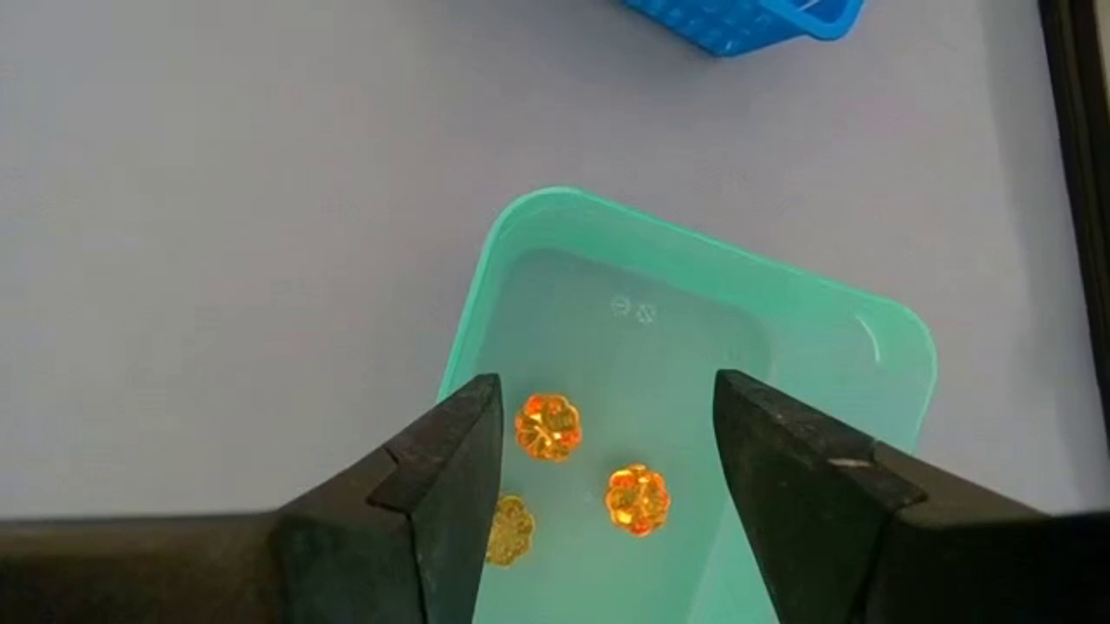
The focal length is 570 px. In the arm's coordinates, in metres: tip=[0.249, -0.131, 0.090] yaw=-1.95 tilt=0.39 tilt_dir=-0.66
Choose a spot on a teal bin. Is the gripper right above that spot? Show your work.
Teal bin: pixel (763, 347)
Where the gripper would land: (553, 368)
Offset right in the picture ≈ 0.080 m
Offset up in the picture ≈ 0.007 m
Picture right, in the arm's axes = (cos(yaw), sin(yaw)) = (cos(-1.95), sin(-1.95)) = (-0.370, -0.929)
Picture up, in the arm's axes = (-sin(yaw), cos(yaw)) = (0.929, -0.370)
Move = offset right * picture right + offset up * picture up = 0.080 * (-0.370, -0.929) + 0.007 * (0.929, -0.370) = (-0.023, -0.077) m
New position = tip + move = (0.249, -0.131) + (-0.023, -0.077) = (0.226, -0.208) m
Length of the move = sqrt((-0.023)^2 + (-0.077)^2) = 0.080 m
Lined up (within 0.02 m)? 0.080 >= 0.02, so no
